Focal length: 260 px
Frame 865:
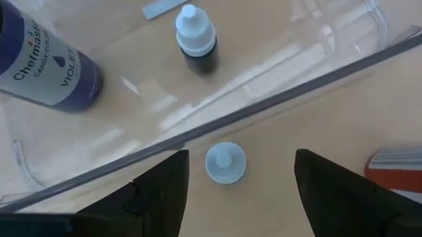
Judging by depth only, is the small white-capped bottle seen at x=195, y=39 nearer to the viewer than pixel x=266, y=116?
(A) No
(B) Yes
B
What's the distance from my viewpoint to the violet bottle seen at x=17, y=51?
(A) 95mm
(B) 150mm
A
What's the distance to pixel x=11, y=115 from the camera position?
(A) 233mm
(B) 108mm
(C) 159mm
C
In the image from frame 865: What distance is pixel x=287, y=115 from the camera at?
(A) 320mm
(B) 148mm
B
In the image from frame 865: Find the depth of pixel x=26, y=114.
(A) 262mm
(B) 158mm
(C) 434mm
B
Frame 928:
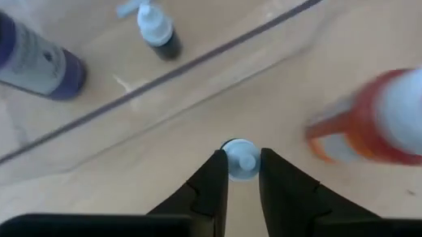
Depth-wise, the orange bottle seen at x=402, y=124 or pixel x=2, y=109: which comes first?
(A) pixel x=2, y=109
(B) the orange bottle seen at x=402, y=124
B
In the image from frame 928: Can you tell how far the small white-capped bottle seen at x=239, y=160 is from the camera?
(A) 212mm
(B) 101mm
B
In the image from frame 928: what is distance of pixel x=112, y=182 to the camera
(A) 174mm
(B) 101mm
A
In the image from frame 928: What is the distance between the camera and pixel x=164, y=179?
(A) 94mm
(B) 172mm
B
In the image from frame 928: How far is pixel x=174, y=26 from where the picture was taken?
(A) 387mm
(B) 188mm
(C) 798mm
B
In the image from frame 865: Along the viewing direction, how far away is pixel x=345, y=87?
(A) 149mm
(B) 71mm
A
